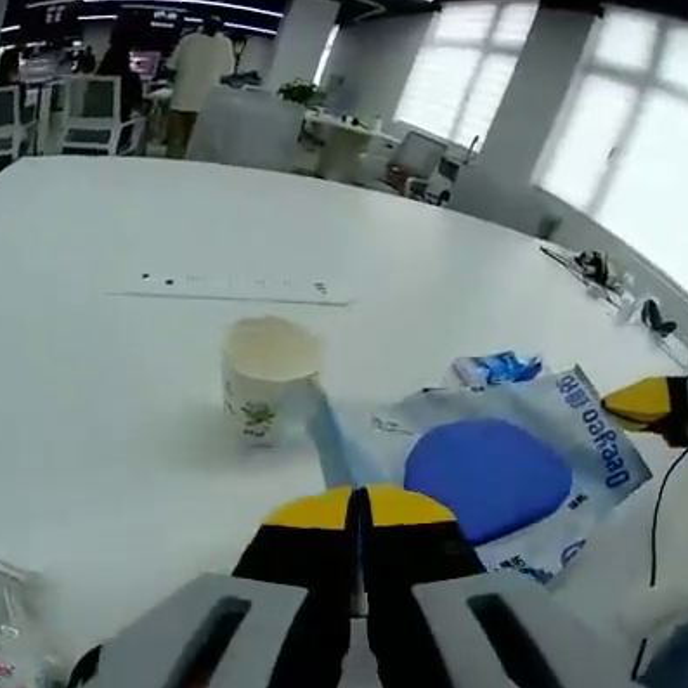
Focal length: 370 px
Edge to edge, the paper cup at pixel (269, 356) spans 61 mm.
